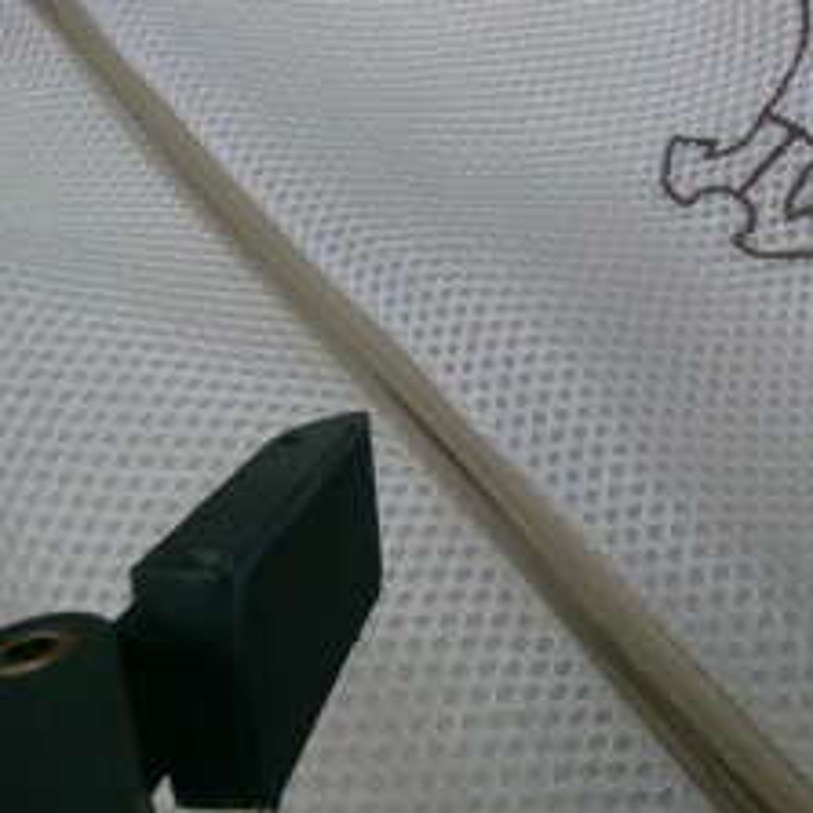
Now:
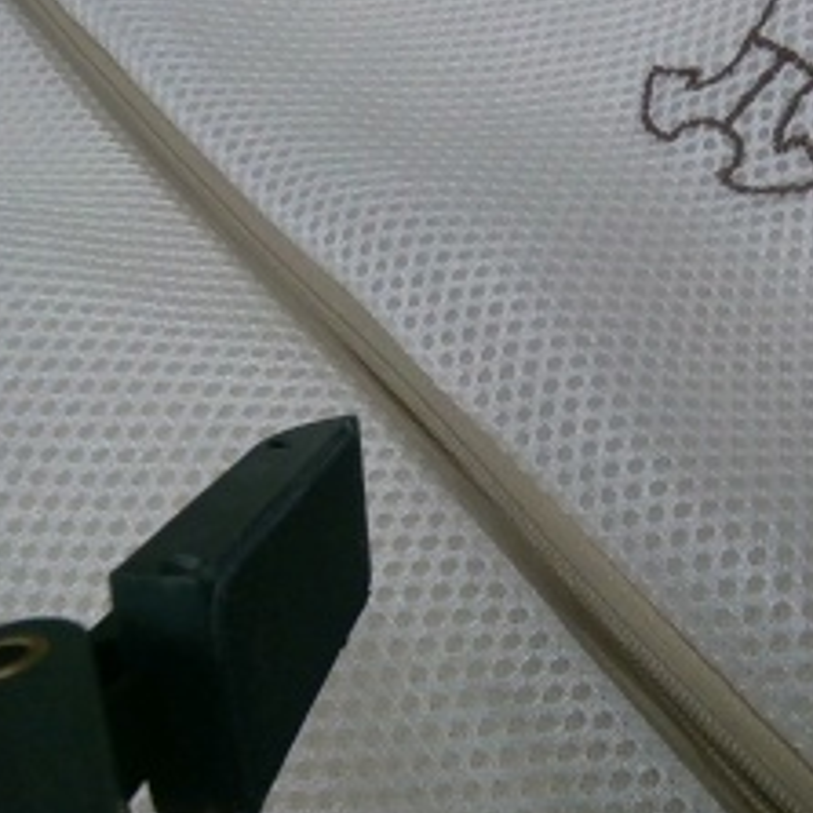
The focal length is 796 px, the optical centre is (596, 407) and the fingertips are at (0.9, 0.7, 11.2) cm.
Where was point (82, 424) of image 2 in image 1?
[142, 455]
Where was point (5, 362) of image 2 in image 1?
[71, 394]
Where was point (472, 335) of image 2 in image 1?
[507, 382]
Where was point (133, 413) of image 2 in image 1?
[189, 446]
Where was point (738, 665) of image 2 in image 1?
[748, 694]
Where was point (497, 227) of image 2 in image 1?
[530, 283]
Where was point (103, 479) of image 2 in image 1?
[162, 507]
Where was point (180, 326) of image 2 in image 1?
[233, 365]
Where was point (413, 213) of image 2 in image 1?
[453, 267]
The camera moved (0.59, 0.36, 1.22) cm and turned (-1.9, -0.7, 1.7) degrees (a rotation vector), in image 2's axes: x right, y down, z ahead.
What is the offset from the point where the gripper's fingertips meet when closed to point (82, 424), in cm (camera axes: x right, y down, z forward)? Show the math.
In image 1: (142, 455)
Lens distortion: small
Without the rotation = (142, 455) rotated by (1.9, 0.7, -1.7) degrees = (157, 441)
Parallax in x = 157 − 82 = 75 px
Pixels from centre = 157 − 596 = -439 px
Depth = (focal length × move right − pixels from centre × move ahead) / parallax = (796 × 0.59 − (-439) × 1.22) / 75 = (469.64 − (-535.58)) / 75 = 1005.22 / 75 = 13.4 cm
Right of the camera = (x − centre x) × depth / focal length = (82 − 596) × 13.4 / 796 = -8.7 cm
Down from the camera = (y − centre y) × depth / focal length = (424 − 407) × 13.4 / 796 = 0.3 cm
From the fingertips = (right, down, depth) − fingertips = (-8.7, 0.3, 13.4) − (0.9, 0.7, 11.2) = (-9.6, -0.4, 2.2) cm
Between the fingers? no
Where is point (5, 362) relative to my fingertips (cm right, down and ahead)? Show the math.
In image 1: (71, 394)
Lens distortion: small
Without the rotation = (71, 394) rotated by (1.9, 0.7, -1.7) degrees = (84, 383)
Parallax in x = 84 − 5 = 79 px
Pixels from centre = 84 − 596 = -512 px
Depth = (focal length × move right − pixels from centre × move ahead) / parallax = (796 × 0.59 − (-512) × 1.22) / 79 = (469.64 − (-624.64)) / 79 = 1094.28 / 79 = 13.9 cm
Right of the camera = (x − centre x) × depth / focal length = (5 − 596) × 13.9 / 796 = -10.3 cm
Down from the camera = (y − centre y) × depth / focal length = (362 − 407) × 13.9 / 796 = -0.8 cm
From the fingertips = (right, down, depth) − fingertips = (-10.3, -0.8, 13.9) − (0.9, 0.7, 11.2) = (-11.2, -1.5, 2.7) cm
Between the fingers? no
